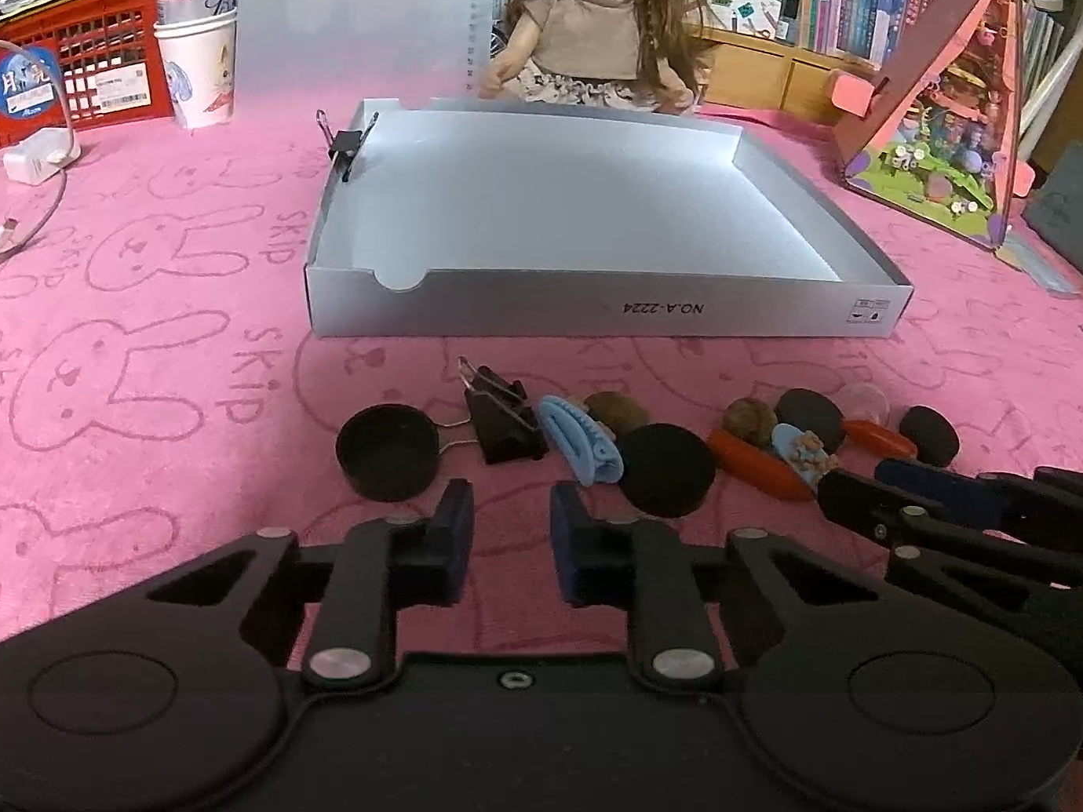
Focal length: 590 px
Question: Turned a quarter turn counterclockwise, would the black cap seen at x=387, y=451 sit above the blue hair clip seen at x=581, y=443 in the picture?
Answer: No

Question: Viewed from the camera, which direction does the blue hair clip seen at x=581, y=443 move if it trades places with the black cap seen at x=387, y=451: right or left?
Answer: Left

